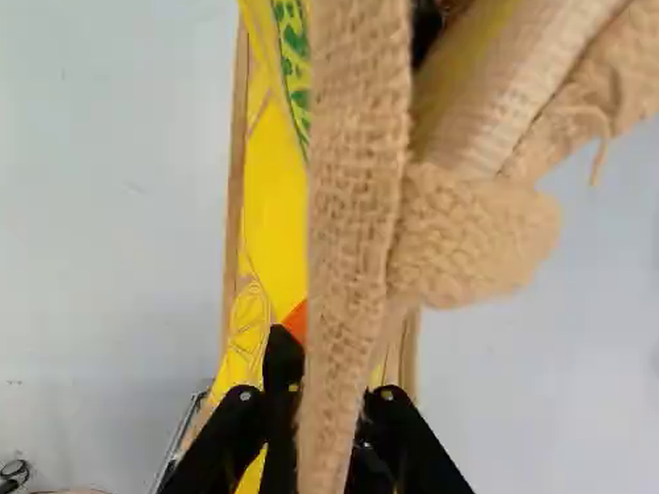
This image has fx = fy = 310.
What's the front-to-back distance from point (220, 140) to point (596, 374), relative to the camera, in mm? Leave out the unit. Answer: 264
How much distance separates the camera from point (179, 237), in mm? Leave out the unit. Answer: 840
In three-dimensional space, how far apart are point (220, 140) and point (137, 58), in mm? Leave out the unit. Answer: 268
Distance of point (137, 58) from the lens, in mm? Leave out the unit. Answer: 760
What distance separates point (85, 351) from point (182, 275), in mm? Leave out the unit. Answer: 363
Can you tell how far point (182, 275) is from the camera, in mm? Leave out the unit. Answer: 855
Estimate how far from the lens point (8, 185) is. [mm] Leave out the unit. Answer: 756
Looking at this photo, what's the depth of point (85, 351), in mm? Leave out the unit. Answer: 845
